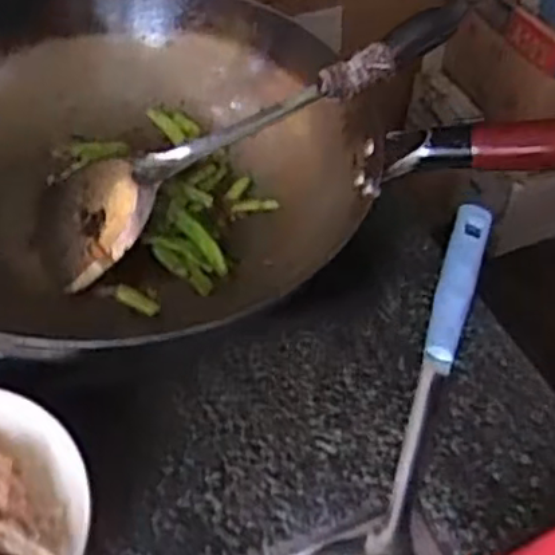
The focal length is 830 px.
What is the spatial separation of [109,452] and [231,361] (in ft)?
0.315

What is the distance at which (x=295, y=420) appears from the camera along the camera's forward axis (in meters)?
0.538

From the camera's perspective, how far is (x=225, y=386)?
1.798 ft

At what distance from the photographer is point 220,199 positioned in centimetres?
57.5

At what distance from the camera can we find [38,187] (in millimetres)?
576

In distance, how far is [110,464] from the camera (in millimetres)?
510

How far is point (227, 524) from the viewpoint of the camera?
19.58 inches

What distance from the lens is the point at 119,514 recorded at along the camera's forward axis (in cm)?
49.5

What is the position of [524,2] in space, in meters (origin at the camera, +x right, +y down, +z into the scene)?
(0.372, -0.413, 1.208)

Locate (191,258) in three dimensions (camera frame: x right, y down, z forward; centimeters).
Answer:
(-5.6, -1.4, 53.9)

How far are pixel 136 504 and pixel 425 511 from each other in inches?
6.50

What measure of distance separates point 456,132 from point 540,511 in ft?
0.722

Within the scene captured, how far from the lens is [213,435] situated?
1.736ft

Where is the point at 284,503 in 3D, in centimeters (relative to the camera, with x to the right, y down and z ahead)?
(0.3, 12.6, 50.7)

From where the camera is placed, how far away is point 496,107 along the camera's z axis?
4.446 ft

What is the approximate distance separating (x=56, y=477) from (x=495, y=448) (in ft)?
0.847

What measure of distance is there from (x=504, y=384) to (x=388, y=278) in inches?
4.15
